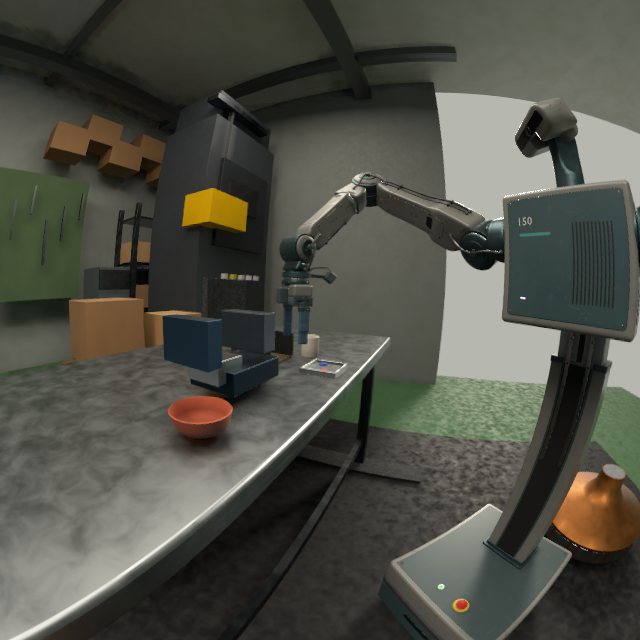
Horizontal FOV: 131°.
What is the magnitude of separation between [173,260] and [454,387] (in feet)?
11.225

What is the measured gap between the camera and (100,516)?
182mm

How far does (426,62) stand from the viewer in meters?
2.274

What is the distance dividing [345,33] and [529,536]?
3.984m

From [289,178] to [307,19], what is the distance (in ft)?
7.304

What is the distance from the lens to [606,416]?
1677 millimetres

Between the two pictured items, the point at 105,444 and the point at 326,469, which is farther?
the point at 326,469

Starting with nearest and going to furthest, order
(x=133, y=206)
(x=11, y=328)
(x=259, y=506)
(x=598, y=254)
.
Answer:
(x=598, y=254) → (x=259, y=506) → (x=11, y=328) → (x=133, y=206)

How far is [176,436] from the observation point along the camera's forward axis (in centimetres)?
39.1

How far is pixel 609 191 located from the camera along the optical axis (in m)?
0.246

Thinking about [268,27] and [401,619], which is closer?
[401,619]

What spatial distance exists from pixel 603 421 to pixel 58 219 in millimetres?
6500

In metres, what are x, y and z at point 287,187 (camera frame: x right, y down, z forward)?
(-0.453, -1.847, 3.579)

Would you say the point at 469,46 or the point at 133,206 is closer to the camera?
the point at 469,46

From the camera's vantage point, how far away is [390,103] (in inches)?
114.72

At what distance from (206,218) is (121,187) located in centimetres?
270.6

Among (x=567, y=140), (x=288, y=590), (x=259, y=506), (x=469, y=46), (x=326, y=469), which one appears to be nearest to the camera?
(x=567, y=140)

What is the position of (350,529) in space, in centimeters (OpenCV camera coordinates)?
(13.7, 94.0, 100.3)

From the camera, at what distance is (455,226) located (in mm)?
597

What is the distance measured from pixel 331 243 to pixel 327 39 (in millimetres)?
2540

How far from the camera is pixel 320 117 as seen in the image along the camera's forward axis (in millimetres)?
3297

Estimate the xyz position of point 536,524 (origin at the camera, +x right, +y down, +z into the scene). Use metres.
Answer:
(0.609, 0.575, 0.463)

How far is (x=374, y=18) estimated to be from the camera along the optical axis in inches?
66.19
